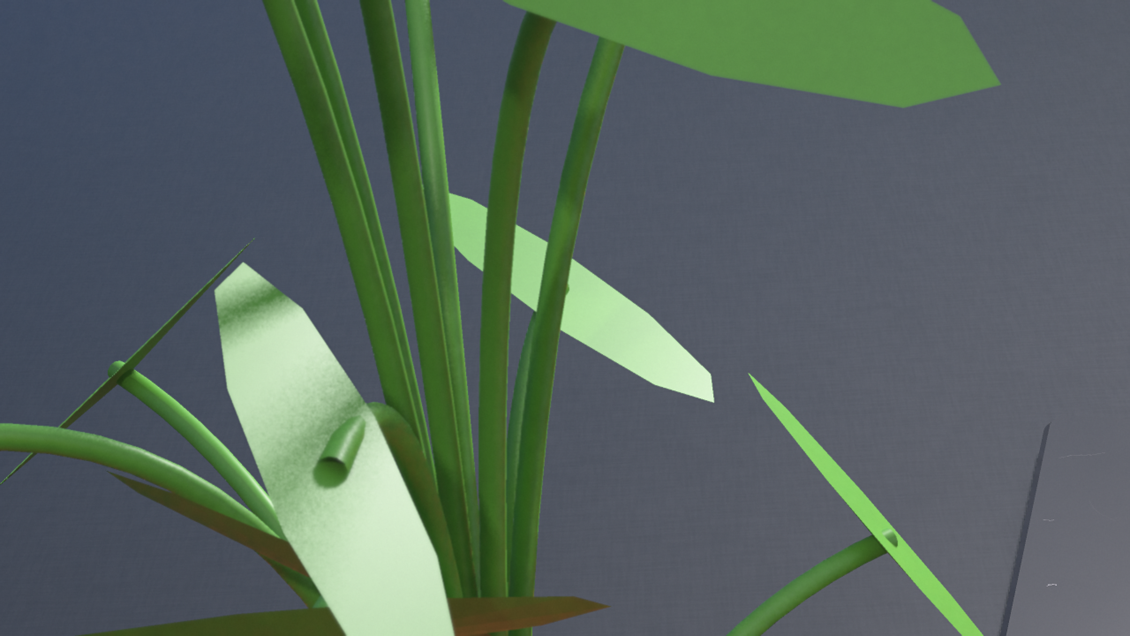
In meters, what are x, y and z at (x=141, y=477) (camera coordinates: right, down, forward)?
(-0.061, 0.023, 0.393)

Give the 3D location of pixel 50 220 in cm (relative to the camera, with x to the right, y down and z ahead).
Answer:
(-22.3, -4.2, 117.3)

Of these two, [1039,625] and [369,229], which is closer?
[369,229]

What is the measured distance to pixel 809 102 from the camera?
1.25 m

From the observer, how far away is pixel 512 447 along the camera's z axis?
43.6 centimetres

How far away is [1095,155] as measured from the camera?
1166mm

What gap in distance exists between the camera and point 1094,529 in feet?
2.76

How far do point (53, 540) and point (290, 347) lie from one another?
59.2cm

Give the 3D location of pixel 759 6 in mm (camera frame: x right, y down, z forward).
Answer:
(20, -32, 281)

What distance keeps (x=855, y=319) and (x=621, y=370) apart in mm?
96

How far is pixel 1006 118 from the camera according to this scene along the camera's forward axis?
1.21 m

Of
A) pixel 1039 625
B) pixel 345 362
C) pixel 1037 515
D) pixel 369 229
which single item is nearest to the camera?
pixel 369 229

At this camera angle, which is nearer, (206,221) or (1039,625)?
(1039,625)

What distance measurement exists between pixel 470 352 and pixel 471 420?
0.06 meters

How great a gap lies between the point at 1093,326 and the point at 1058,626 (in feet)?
0.78

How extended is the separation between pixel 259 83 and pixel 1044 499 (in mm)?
579

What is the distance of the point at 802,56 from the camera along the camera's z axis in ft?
0.91

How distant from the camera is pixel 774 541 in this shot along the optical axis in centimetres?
87.2

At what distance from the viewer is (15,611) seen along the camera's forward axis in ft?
2.83

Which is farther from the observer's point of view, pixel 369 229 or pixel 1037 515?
pixel 1037 515

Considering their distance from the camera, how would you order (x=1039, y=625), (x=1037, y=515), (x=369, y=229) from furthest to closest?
1. (x=1037, y=515)
2. (x=1039, y=625)
3. (x=369, y=229)

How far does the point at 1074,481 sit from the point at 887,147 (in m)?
0.34

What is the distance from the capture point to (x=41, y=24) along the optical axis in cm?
143.7
